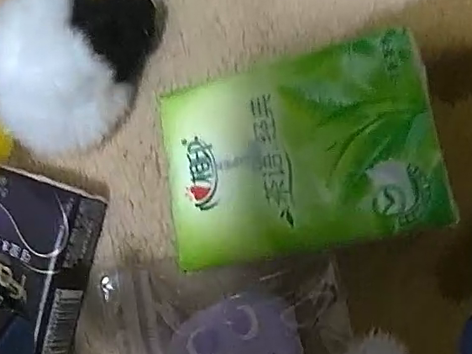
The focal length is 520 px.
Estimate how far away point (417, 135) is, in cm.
11.8
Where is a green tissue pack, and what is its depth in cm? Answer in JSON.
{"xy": [317, 150], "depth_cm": 12.6}
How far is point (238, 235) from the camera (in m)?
0.13
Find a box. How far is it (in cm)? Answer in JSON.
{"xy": [37, 229], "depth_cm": 15.8}
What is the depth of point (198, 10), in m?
0.18
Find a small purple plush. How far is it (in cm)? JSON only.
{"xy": [242, 339], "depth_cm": 14.5}
